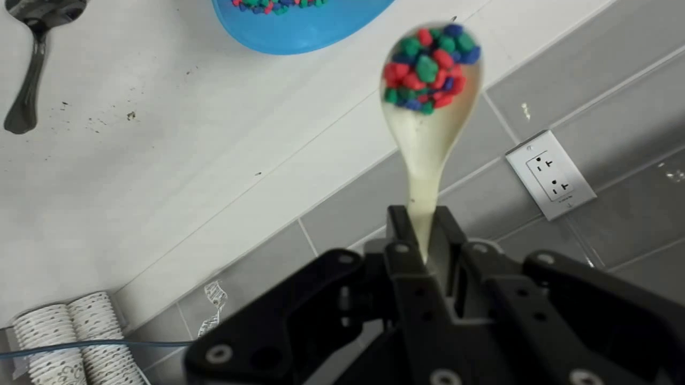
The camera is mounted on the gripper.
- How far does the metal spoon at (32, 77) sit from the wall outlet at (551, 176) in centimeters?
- 58.7 cm.
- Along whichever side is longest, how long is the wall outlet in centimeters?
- 11.3 cm.
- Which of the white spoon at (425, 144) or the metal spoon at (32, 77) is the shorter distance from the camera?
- The white spoon.
